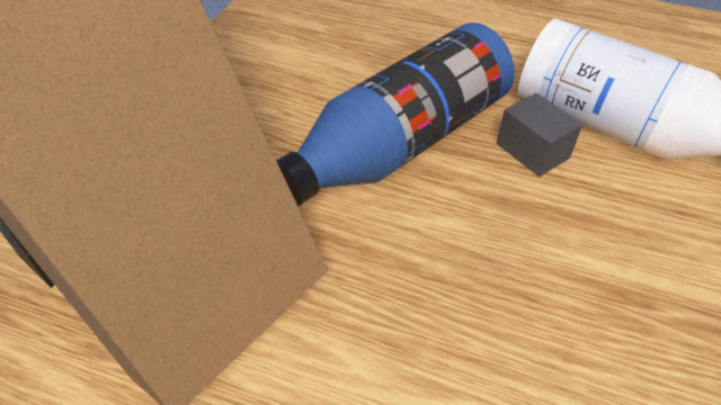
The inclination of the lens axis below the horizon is 49°.
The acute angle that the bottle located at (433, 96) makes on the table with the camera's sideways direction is 43°.
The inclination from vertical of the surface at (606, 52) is 75°.
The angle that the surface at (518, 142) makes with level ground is 90°.
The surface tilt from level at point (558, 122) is 0°.
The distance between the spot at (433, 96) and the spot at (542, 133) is 7 cm.
